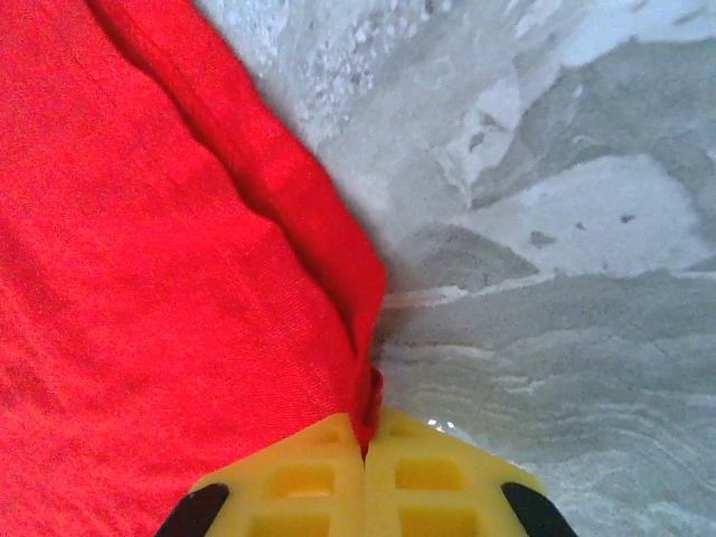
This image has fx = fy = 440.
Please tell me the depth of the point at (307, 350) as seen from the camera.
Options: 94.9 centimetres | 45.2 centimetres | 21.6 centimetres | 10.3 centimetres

10.3 centimetres

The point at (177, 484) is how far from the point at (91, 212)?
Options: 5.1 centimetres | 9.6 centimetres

9.6 centimetres

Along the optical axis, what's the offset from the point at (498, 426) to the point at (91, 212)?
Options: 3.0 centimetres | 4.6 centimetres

3.0 centimetres

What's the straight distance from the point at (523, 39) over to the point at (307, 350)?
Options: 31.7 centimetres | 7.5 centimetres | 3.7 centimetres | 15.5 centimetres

7.5 centimetres

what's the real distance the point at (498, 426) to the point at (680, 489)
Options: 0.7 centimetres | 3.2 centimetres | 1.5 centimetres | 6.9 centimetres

3.2 centimetres

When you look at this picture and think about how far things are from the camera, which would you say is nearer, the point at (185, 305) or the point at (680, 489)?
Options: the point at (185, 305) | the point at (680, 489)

the point at (680, 489)

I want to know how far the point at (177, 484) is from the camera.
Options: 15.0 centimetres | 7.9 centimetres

15.0 centimetres

